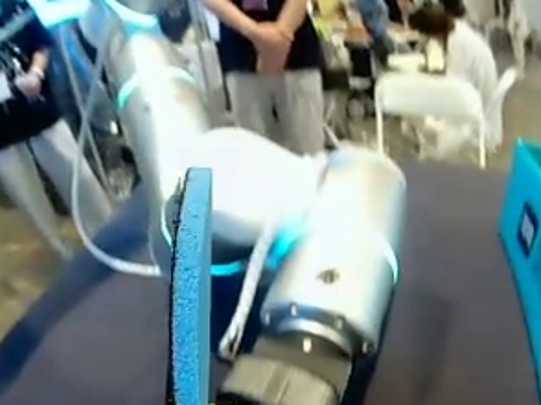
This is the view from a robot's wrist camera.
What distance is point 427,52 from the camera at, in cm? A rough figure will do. The depth is 209 cm.
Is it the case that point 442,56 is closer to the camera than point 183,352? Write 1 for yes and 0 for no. 0
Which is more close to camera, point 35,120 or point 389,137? Point 35,120 is closer to the camera.
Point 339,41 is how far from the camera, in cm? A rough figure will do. About 365 cm from the camera.
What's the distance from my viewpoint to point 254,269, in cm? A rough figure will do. 30 cm.
